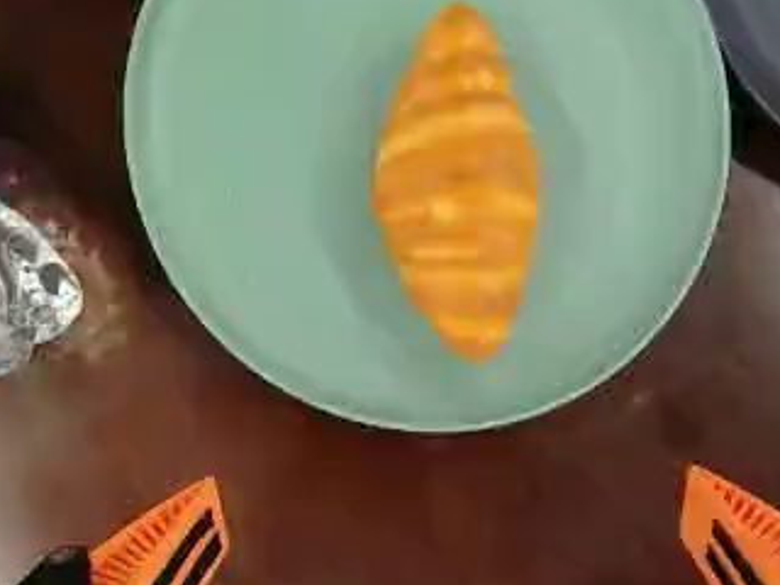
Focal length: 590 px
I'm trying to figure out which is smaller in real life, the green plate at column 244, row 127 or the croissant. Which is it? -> croissant
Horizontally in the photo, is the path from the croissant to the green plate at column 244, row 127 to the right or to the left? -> left
